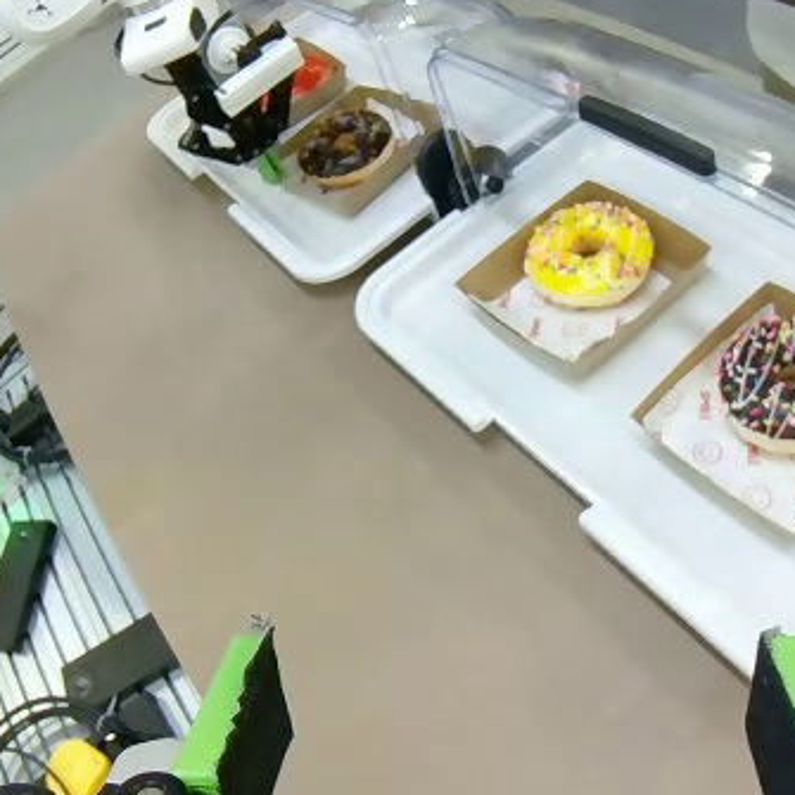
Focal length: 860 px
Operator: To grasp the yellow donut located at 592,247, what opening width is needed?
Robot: around 0.090 metres
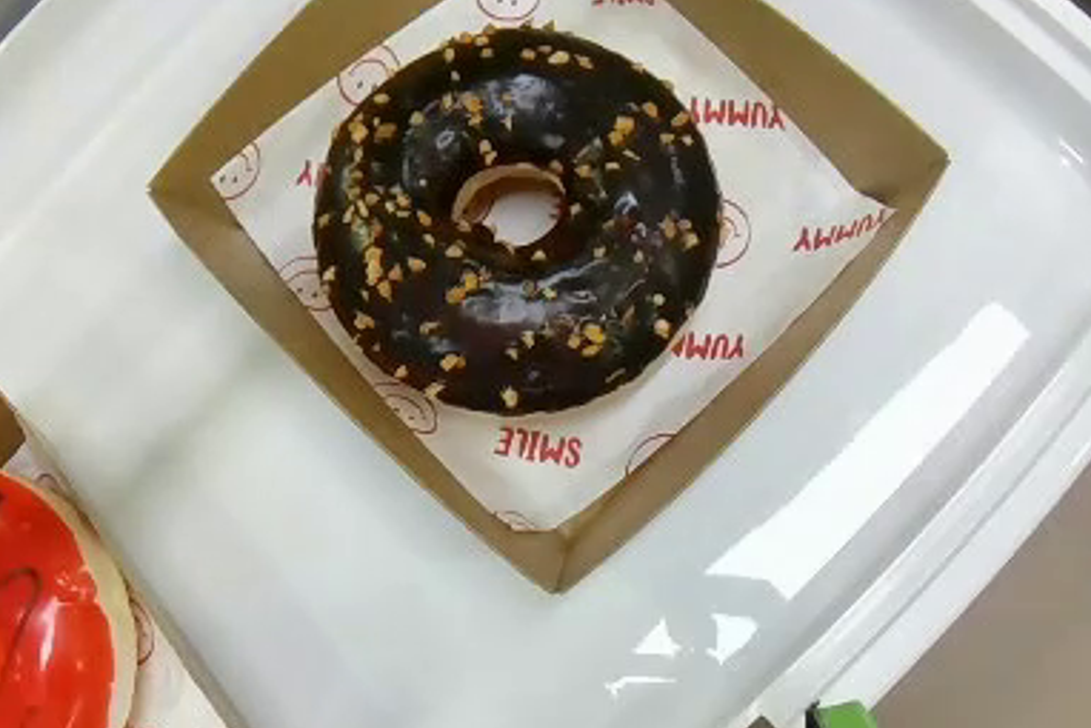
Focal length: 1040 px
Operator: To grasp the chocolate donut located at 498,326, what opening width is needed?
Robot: around 0.091 metres
